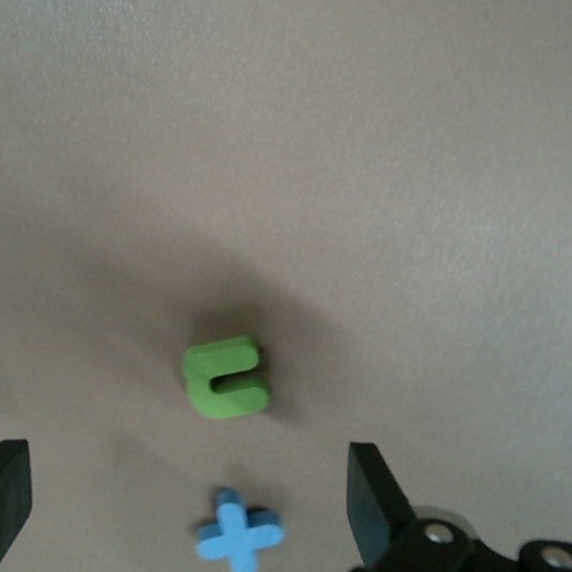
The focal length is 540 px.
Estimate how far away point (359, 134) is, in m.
0.157
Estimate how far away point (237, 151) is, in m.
0.160
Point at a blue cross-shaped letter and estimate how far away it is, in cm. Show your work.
Pixel: (240, 535)
Edges: (226, 560), (254, 508)
Apparent size = √((254 - 226)² + (560 - 508)²) = 59 px
True size ≈ 2.0 cm
Distance = focal length · true size / apparent size = 540 · 2.0 / 59 = 18.3 cm
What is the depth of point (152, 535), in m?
0.190
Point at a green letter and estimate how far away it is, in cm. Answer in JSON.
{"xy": [203, 386], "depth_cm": 16.9}
